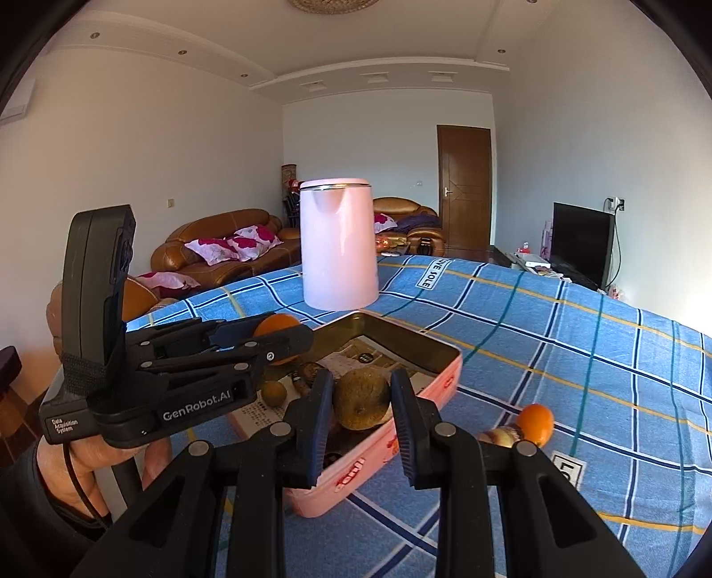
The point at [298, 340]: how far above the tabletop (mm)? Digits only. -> 101
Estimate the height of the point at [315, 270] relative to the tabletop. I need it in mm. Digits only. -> 65
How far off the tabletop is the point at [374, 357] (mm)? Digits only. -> 0
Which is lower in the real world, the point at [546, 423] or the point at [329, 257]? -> point at [546, 423]
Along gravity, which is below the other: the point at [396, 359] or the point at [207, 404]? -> point at [396, 359]
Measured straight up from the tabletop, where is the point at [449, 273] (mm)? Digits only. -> 41
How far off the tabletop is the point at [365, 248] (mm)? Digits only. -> 96
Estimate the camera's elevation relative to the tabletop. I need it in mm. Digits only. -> 189
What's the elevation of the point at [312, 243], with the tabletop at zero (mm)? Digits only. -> 112
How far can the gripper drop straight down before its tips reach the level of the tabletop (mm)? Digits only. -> 103
